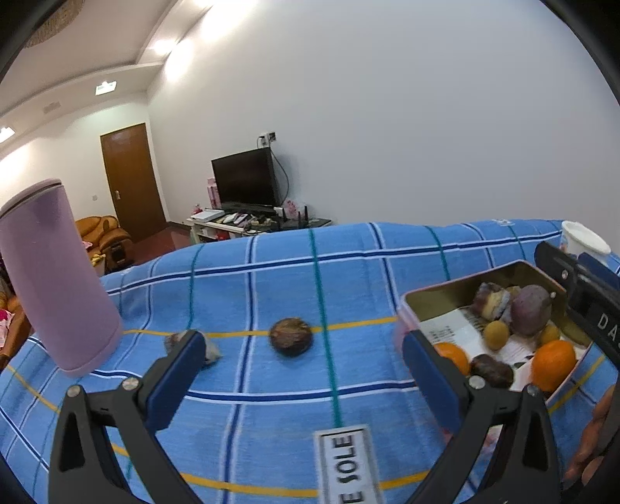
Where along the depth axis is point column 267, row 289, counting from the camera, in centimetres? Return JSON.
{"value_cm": 26.3}
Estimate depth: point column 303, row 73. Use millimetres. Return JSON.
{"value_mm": 1169}
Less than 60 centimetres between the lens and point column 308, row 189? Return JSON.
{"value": false}
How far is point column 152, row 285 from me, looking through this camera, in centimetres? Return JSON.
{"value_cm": 28.3}
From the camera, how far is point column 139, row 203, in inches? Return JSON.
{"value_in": 133.8}
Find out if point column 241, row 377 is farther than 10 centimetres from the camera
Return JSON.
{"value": true}
